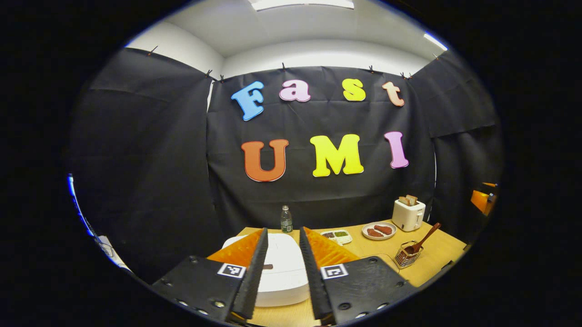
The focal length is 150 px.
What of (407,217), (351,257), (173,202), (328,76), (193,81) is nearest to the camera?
(351,257)

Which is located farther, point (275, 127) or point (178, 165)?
point (275, 127)

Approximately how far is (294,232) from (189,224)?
2.078 feet

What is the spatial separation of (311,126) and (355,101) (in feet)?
1.274

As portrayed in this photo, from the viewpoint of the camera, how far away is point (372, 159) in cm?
81.5

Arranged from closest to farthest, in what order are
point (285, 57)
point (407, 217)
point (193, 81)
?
1. point (407, 217)
2. point (193, 81)
3. point (285, 57)

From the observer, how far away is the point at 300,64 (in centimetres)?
96.4

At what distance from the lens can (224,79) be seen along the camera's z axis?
35.15 inches

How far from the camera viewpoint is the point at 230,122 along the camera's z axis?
896mm

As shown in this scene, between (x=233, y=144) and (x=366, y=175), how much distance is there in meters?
0.880

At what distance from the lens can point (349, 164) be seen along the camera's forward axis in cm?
83.9

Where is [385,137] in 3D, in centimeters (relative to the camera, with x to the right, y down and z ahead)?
(63.4, -21.3, 79.4)

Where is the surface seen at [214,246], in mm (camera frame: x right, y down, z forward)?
(-529, 644, 760)

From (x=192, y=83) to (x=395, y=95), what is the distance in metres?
1.510

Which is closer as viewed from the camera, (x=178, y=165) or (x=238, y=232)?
(x=178, y=165)

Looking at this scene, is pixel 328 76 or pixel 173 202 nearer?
pixel 173 202

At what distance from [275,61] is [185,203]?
5.672 feet

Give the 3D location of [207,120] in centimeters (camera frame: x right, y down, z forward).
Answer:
(-59.7, -36.9, 87.5)

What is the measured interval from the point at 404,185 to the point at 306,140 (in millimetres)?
760

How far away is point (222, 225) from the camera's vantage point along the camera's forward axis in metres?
0.871

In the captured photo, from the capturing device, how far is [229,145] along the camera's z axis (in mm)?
887

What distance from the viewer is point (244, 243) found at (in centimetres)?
10.4

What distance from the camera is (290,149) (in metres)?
0.881
